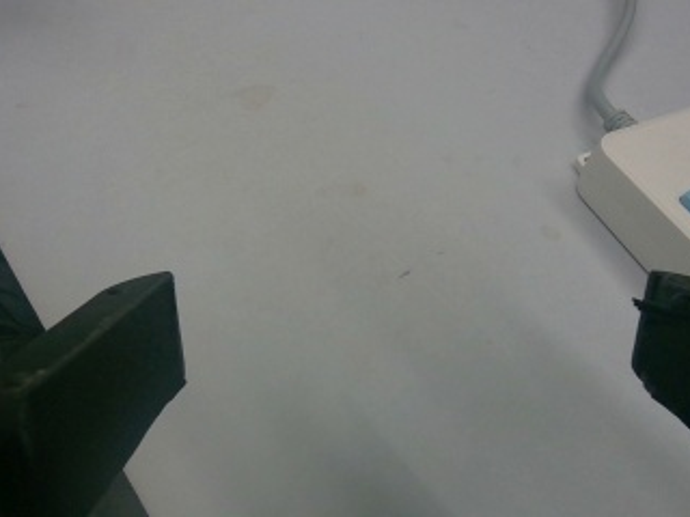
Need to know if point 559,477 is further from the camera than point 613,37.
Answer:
No
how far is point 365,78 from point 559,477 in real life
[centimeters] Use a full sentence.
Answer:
The distance from point 559,477 to point 365,78 is 21.8 centimetres.
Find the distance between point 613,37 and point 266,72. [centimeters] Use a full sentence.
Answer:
Point 266,72 lies at a distance from point 613,37 of about 20.9 centimetres.
